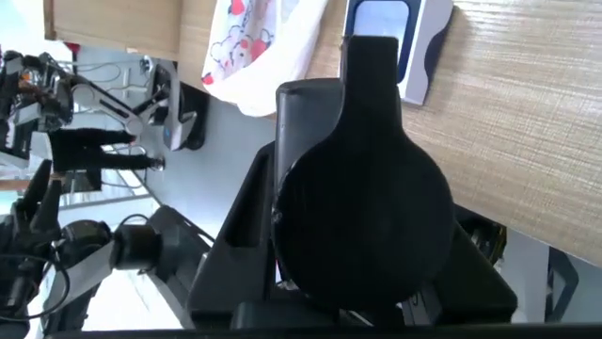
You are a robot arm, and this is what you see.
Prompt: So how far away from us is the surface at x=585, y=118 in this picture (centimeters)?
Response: 25.4

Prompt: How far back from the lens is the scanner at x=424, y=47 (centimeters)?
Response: 30.2

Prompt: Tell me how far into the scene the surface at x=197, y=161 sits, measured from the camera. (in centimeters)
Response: 227.0

